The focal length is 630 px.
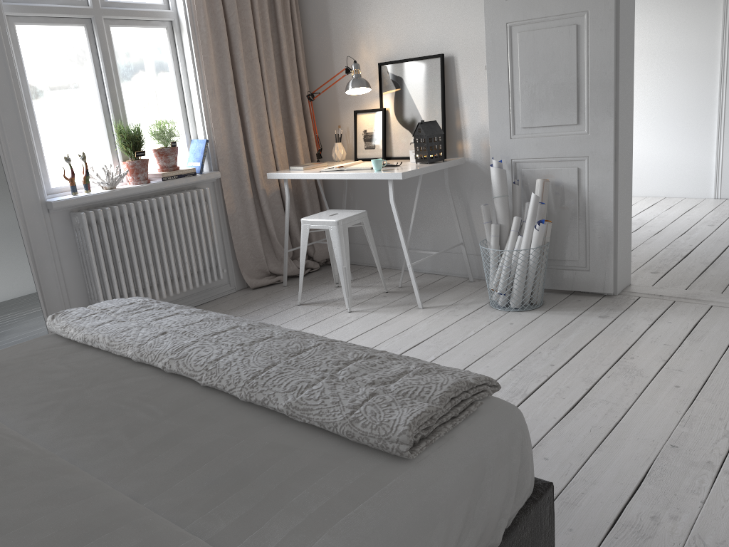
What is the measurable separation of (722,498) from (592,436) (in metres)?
0.45

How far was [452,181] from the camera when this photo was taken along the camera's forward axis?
3988 mm

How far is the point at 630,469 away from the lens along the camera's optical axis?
1.94m

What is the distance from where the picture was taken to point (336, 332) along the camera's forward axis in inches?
131

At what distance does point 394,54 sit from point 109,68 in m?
1.71

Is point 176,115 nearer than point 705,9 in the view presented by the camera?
Yes

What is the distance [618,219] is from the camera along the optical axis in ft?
11.1

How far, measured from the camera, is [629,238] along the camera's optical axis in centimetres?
356

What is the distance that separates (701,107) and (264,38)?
13.0 feet

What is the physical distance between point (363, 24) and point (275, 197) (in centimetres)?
127

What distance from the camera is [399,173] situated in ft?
11.1

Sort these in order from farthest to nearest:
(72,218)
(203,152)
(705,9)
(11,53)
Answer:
(705,9), (203,152), (72,218), (11,53)

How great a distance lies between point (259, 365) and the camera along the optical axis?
145 centimetres

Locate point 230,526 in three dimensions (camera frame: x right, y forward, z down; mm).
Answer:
(-212, 998, 403)

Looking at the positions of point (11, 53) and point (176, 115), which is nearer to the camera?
point (11, 53)

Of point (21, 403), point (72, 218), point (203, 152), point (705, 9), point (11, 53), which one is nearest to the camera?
point (21, 403)

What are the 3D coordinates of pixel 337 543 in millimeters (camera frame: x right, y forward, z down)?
(-40, 952, 411)

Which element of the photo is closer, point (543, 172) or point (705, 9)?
point (543, 172)

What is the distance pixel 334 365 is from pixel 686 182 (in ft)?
18.2

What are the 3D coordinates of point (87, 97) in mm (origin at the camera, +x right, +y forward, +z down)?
(-1560, 3552, -975)

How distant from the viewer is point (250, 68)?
4.11m

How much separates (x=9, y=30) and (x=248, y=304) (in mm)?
1948

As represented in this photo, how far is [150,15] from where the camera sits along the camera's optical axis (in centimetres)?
374
